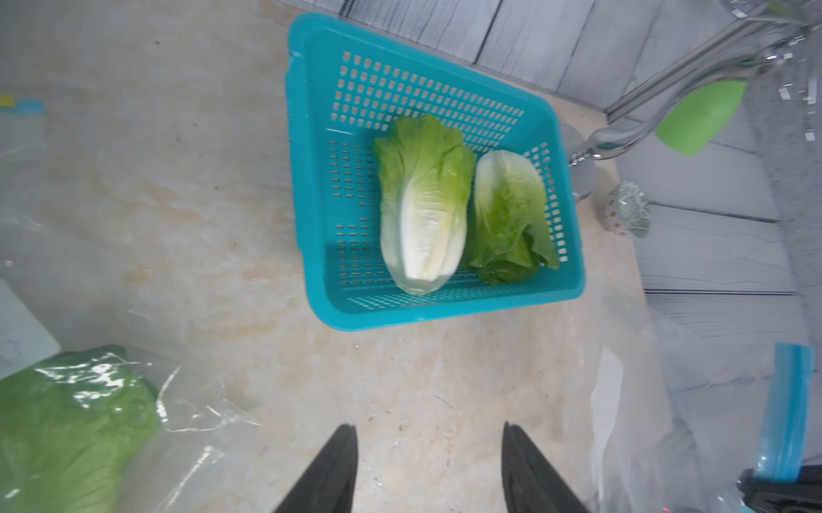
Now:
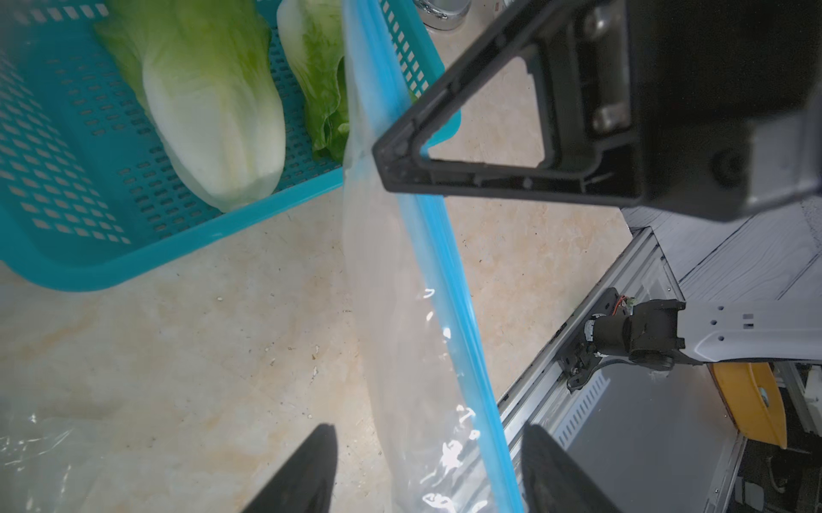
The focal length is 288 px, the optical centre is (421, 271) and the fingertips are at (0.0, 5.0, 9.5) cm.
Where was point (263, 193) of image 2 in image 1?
[435, 286]
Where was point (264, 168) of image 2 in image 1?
[444, 271]
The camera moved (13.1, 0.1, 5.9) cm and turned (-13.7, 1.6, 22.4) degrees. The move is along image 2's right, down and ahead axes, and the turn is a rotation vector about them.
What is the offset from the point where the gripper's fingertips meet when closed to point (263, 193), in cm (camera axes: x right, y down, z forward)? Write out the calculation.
In image 1: (435, 286)
Lens distortion: small
Corrected for the turn = (435, 286) rotated by (13.7, -1.6, -22.4) degrees = (419, 213)
Disparity in x = 419 - 263 = 156 px
Pixels from centre = 419 - 421 = -2 px
Depth = (focal length * move right - pixels from centre * move ahead) / disparity = (288 * 13.1 - (-2) * 5.9) / 156 = (3772.8 - (-11.8)) / 156 = 3784.6 / 156 = 24.3 cm
Right of the camera: about -13.4 cm
Down from the camera: about -6.2 cm
From the fingertips = (right, down, depth) - fingertips = (-13.4, -6.2, 24.3) - (0.0, 5.0, 9.5) = (-13.4, -11.2, 14.8) cm
Between the fingers? no
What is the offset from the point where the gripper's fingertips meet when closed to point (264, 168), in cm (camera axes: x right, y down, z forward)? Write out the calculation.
In image 1: (444, 271)
Lens distortion: small
Corrected for the turn = (444, 271) rotated by (13.7, -1.6, -22.4) degrees = (421, 195)
Disparity in x = 421 - 264 = 157 px
Pixels from centre = 421 - 421 = 0 px
Depth = (focal length * move right - pixels from centre * move ahead) / disparity = (288 * 13.1 - 0 * 5.9) / 157 = (3772.8 - 0) / 157 = 3772.8 / 157 = 24.0 cm
Right of the camera: about -13.1 cm
Down from the camera: about -8.1 cm
From the fingertips = (right, down, depth) - fingertips = (-13.1, -8.1, 24.0) - (0.0, 5.0, 9.5) = (-13.1, -13.1, 14.5) cm
Between the fingers? no
